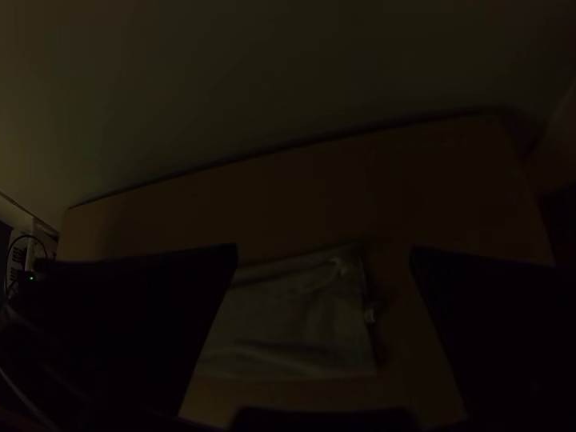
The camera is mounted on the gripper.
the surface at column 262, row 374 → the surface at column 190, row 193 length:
35.6 centimetres
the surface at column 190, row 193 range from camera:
52.2 centimetres
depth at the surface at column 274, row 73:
36.0 centimetres
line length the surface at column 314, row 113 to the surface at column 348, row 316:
32.6 centimetres
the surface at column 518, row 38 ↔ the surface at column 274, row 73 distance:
40.6 centimetres
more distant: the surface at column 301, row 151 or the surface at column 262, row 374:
the surface at column 301, row 151
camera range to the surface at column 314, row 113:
44.1 centimetres
